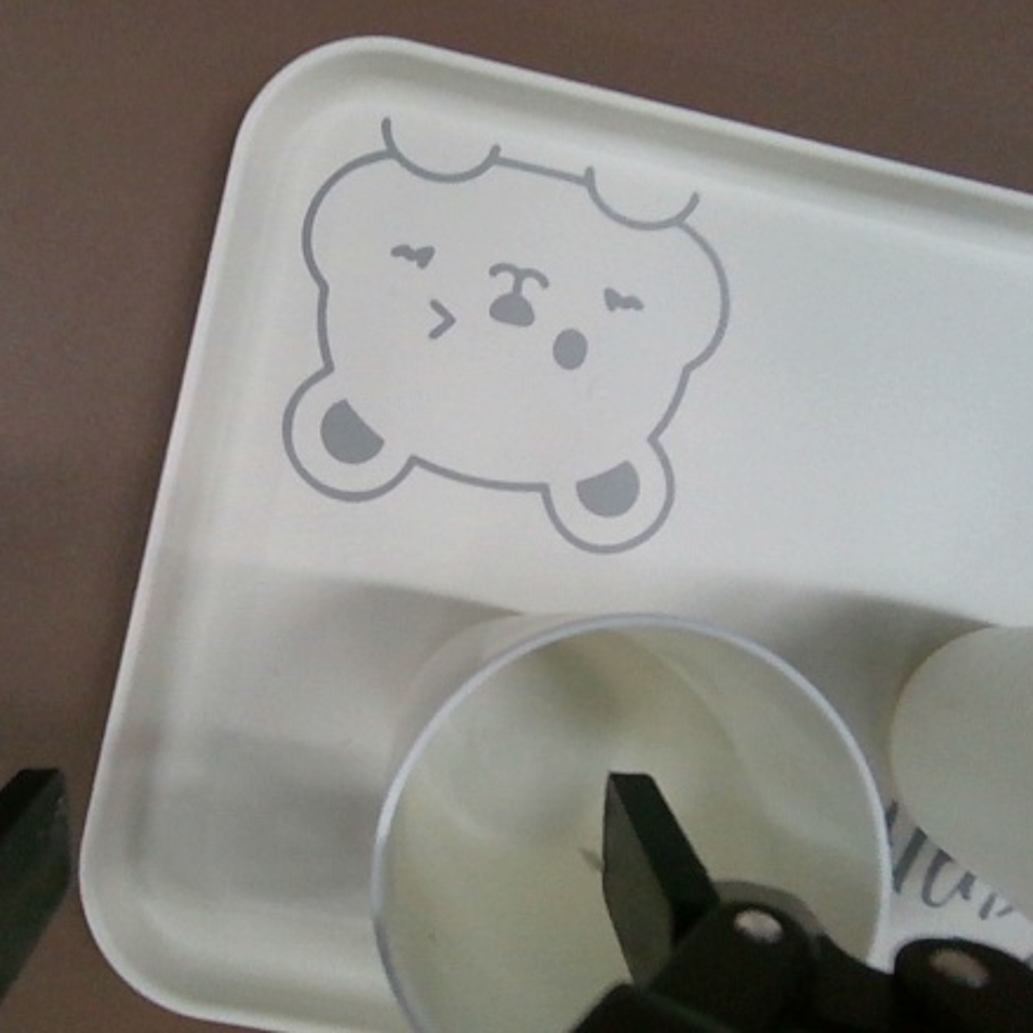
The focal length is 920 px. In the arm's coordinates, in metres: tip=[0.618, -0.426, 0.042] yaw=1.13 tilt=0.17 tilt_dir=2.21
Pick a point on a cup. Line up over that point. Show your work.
Cup: pixel (535, 704)
Spot straight below the gripper: (333, 760)
Offset right in the image ≈ 0.047 m
Offset up in the image ≈ 0.011 m
Image right, in the arm's axes = (cos(yaw), sin(yaw)) = (cos(1.13), sin(1.13)) = (0.427, 0.904)
Image up, in the arm's axes = (-sin(yaw), cos(yaw)) = (-0.904, 0.427)
Move = offset right · image right + offset up · image up = 0.047 · (0.427, 0.904) + 0.011 · (-0.904, 0.427) = (0.010, 0.047) m
Goal = tip + move = (0.618, -0.426) + (0.010, 0.047) = (0.628, -0.379) m
Length of the move = √(0.010² + 0.047²) = 0.048 m
Lined up before the move (within 0.02 m)? 0.048 ≥ 0.02, so no
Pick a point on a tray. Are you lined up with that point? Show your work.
Tray: pixel (551, 344)
Spot straight below the gripper: (333, 760)
Offset right in the image ≈ 0.053 m
Offset up in the image ≈ 0.096 m
Image right, in the arm's axes = (cos(yaw), sin(yaw)) = (cos(1.13), sin(1.13)) = (0.427, 0.904)
Image up, in the arm's axes = (-sin(yaw), cos(yaw)) = (-0.904, 0.427)
Move = offset right · image right + offset up · image up = 0.053 · (0.427, 0.904) + 0.096 · (-0.904, 0.427) = (-0.064, 0.089) m
Goal = tip + move = (0.618, -0.426) + (-0.064, 0.089) = (0.554, -0.337) m
Length of the move = √((-0.064)² + 0.089²) = 0.110 m
Lined up (within 0.02 m)? 0.110 ≥ 0.02, so no
